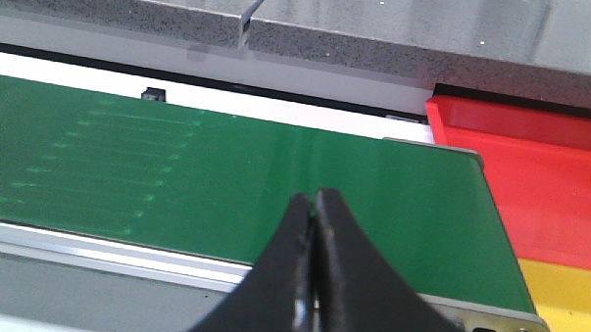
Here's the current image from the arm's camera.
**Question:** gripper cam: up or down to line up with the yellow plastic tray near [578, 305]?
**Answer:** down

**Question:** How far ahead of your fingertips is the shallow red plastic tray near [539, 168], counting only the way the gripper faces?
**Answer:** 331 mm

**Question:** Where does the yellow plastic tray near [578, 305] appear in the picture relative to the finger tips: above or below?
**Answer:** below

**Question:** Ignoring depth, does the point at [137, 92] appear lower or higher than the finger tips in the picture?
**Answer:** higher

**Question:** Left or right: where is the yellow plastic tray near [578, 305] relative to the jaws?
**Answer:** right

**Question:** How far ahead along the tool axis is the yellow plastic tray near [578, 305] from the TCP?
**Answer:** 154 mm

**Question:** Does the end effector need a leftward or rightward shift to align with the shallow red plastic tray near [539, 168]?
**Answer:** right

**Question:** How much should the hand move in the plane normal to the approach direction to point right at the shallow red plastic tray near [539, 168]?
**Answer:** right by 229 mm and down by 167 mm

